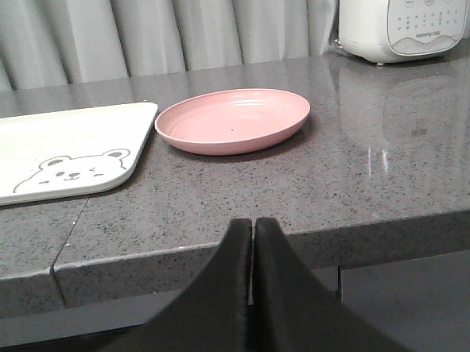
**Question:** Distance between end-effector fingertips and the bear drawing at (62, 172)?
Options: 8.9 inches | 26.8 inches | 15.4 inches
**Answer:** 15.4 inches

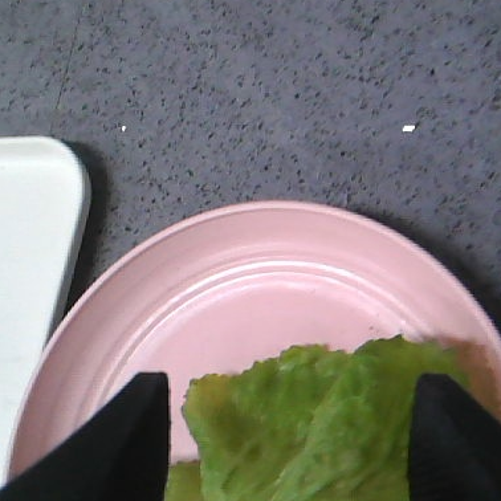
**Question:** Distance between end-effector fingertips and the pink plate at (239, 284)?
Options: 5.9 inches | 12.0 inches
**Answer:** 5.9 inches

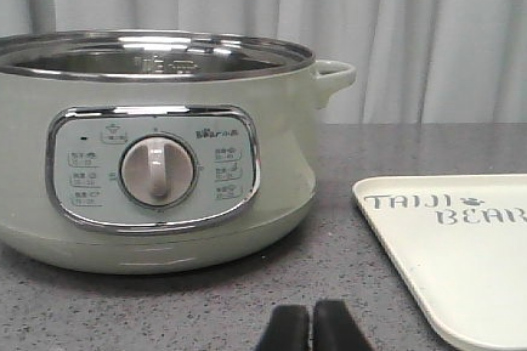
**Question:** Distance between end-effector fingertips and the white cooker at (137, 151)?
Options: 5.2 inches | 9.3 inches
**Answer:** 9.3 inches

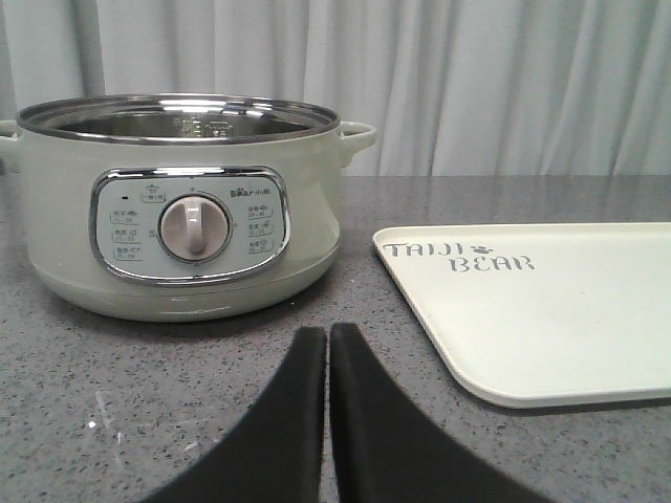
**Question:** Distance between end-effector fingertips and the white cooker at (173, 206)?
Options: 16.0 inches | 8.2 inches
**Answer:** 8.2 inches

